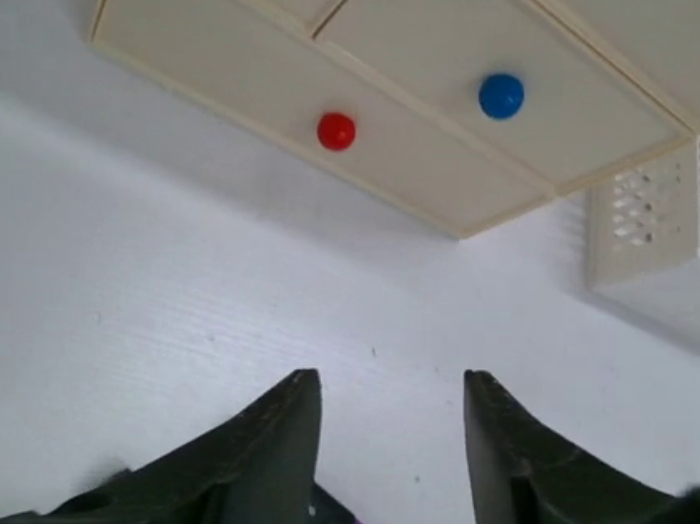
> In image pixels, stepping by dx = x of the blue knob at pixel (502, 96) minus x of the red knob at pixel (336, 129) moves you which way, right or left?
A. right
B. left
A
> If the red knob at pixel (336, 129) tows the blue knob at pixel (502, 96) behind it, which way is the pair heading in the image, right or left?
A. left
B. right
A
